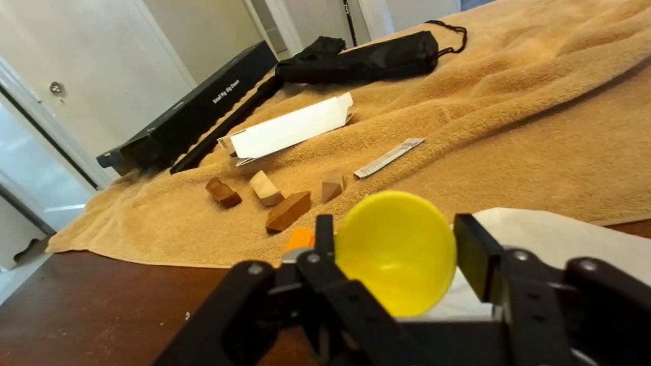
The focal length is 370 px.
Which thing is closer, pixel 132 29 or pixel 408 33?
pixel 408 33

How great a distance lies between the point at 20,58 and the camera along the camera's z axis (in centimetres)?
158.3

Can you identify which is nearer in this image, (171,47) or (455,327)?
(455,327)

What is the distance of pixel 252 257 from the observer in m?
0.400

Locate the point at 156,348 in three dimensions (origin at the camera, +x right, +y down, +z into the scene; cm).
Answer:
(-16.8, 15.9, 36.5)

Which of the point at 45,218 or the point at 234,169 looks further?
the point at 45,218

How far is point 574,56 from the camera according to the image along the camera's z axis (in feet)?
1.245

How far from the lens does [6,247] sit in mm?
2576

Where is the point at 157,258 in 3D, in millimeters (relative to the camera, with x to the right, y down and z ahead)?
(-221, 94, 484)

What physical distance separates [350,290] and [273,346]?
0.789ft

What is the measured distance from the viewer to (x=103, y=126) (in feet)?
6.168

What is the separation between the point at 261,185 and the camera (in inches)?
18.49

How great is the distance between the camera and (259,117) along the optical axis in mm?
691

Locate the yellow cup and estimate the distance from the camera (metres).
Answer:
(396, 249), 0.166 metres

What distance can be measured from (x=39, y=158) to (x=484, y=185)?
2365 millimetres

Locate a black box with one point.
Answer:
[193, 107]

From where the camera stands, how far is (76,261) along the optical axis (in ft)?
1.929

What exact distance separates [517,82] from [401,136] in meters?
0.141

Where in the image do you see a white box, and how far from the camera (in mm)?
[292, 126], 504 mm

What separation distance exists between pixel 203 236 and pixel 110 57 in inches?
76.25

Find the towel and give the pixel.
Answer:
(509, 168)
